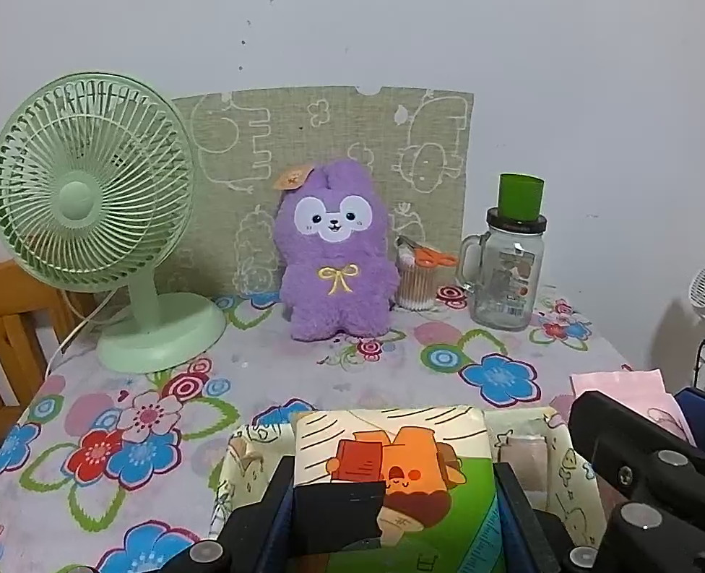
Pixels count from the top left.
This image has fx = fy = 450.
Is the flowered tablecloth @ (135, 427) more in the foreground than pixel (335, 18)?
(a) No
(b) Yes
b
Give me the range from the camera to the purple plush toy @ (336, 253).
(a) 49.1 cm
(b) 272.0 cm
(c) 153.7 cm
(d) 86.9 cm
a
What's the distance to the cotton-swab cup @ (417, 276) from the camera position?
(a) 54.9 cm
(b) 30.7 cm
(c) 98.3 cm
a
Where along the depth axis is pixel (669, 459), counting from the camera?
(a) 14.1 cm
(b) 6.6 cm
b
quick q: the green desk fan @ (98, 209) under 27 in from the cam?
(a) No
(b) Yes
b
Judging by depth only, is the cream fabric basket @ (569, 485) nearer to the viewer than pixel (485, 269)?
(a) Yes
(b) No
a
